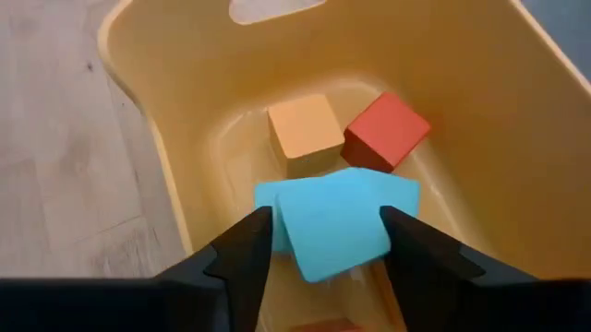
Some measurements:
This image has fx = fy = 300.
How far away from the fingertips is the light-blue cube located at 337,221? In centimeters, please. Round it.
1 cm.
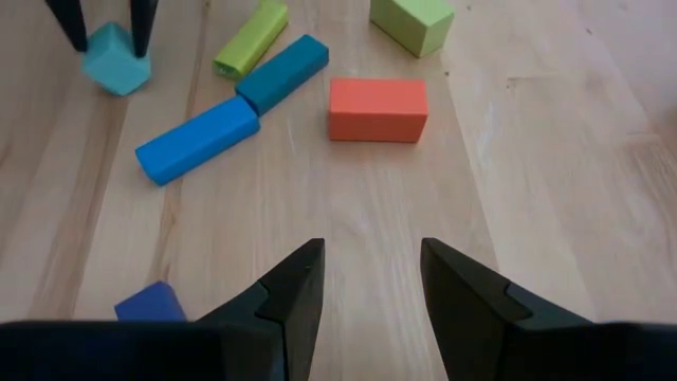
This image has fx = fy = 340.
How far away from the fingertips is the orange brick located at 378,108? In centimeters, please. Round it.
12 cm.
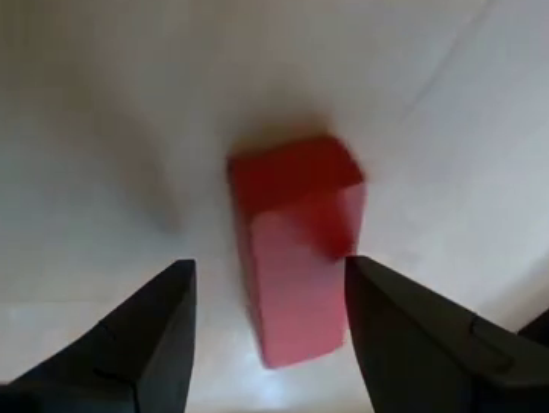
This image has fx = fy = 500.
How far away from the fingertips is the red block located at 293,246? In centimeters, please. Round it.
1 cm.
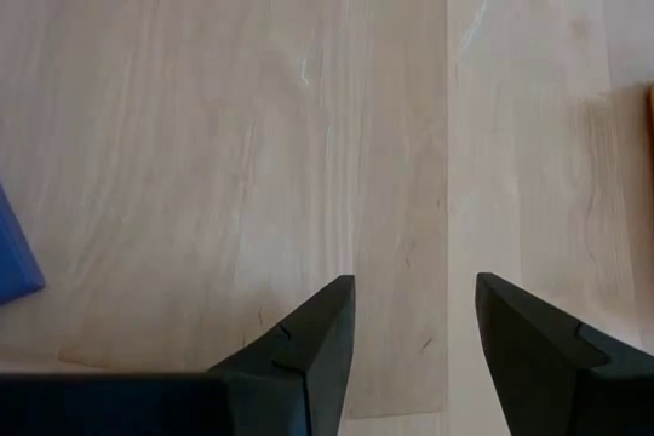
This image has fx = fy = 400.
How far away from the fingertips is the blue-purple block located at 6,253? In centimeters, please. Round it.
11 cm.
